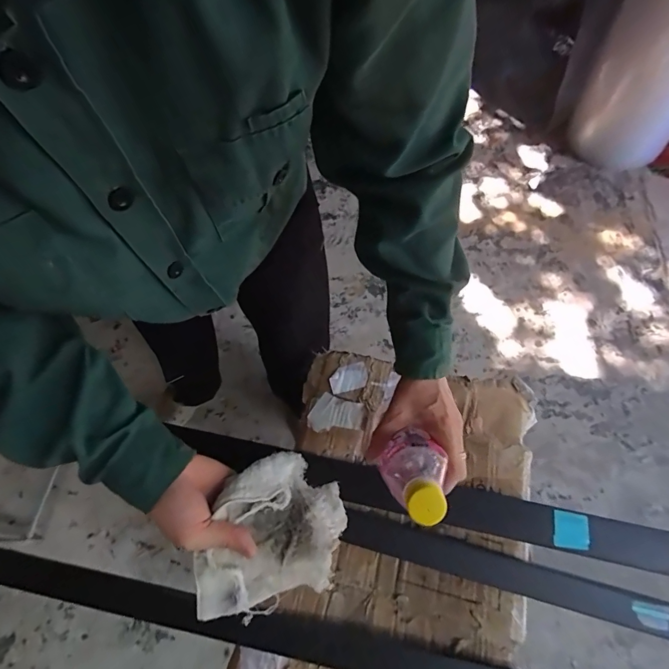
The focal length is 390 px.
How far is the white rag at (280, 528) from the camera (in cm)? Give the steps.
Endpoints: (267, 456), (267, 614)
Actual size: about 14.8 cm
Size in the image = 614 - 456 = 158 px
Distance = focal length * actual size / size in the image = 390 * 14.8 / 158 = 36.5 cm
